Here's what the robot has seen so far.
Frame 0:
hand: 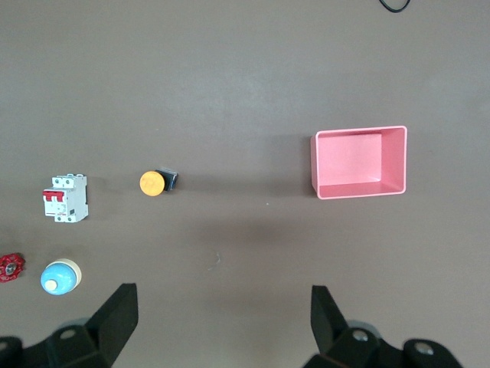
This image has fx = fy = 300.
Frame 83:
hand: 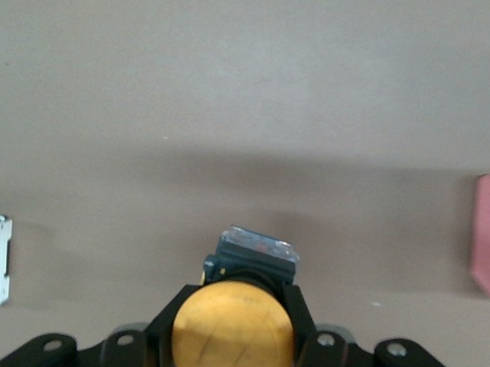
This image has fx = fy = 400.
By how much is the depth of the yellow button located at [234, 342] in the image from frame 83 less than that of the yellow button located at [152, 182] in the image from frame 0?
33.3 cm

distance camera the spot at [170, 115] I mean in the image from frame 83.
34.0 cm

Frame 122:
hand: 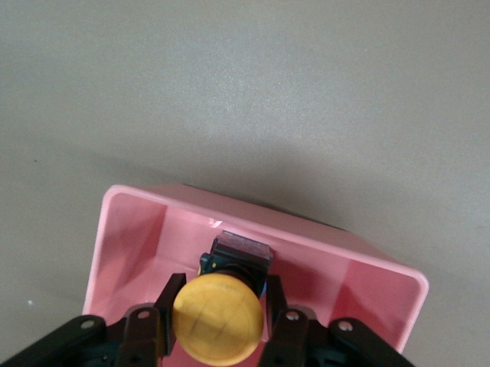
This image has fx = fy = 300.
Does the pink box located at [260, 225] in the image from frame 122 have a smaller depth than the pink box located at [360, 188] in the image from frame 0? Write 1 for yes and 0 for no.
1

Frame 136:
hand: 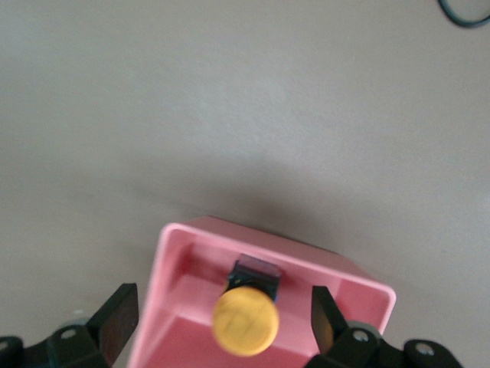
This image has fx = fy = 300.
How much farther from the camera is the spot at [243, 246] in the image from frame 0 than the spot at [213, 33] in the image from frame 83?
23.6 cm

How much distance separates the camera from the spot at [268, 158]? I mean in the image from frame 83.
34.2 cm

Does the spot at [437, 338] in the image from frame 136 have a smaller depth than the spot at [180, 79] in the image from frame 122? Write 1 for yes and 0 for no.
0

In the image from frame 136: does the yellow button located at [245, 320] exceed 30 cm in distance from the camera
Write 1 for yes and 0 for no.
0

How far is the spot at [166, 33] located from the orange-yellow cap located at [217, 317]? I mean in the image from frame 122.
16.6 cm

